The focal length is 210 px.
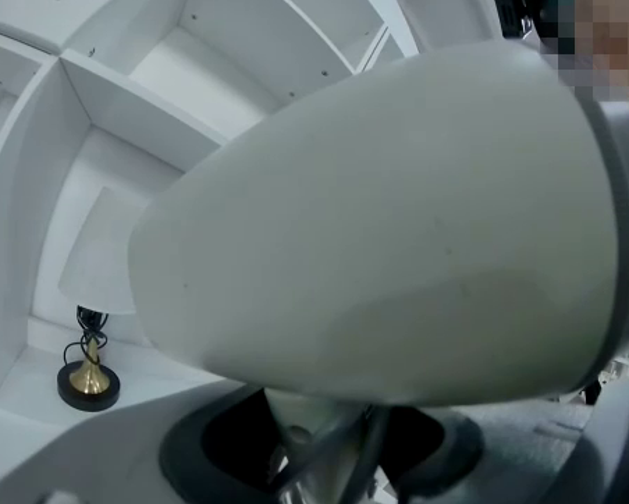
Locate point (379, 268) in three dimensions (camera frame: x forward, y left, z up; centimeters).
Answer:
(4.4, -1.4, -0.3)

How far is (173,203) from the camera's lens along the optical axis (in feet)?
0.252

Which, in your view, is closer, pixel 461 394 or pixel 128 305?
pixel 461 394

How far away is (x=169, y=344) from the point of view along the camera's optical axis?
80 mm

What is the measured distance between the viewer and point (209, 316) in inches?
2.53

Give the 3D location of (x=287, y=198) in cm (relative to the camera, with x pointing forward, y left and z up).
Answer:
(5.3, 0.7, 1.4)

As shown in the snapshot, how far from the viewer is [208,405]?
5.8cm

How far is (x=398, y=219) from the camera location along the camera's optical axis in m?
0.042

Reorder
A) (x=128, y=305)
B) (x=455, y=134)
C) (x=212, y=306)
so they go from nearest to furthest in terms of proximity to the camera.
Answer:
(x=455, y=134), (x=212, y=306), (x=128, y=305)

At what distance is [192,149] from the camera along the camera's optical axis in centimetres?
29.0

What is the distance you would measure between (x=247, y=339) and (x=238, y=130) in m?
0.566

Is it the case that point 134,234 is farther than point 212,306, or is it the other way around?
point 134,234

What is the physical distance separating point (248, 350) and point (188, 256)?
0.128 ft

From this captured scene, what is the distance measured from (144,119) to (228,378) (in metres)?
0.354

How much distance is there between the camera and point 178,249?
7.1cm

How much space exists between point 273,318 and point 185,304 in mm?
40

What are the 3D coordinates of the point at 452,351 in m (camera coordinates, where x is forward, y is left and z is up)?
(0.040, -0.032, -0.022)

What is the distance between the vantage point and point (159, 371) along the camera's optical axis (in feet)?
1.322

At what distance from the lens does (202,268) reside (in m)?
0.065

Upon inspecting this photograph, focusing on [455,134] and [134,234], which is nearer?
[455,134]

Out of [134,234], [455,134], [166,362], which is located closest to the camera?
[455,134]

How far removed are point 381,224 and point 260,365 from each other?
5.4 cm

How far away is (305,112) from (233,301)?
0.195 feet
